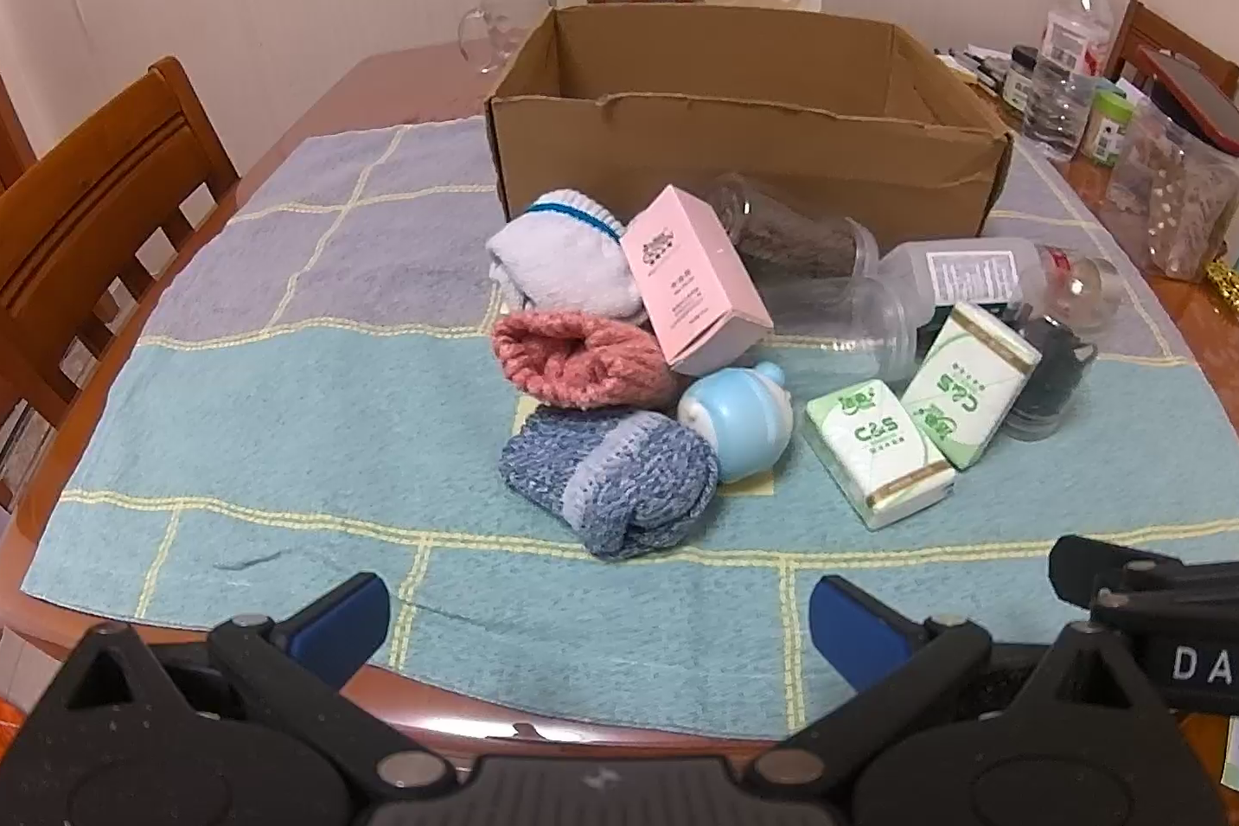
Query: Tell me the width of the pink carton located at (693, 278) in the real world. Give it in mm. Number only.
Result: 46
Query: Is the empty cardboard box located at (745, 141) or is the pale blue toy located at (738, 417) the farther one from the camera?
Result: empty cardboard box
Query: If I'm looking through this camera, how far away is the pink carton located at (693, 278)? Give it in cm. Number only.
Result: 25.4
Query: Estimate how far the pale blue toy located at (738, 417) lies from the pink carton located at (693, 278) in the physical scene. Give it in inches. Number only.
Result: 2.3
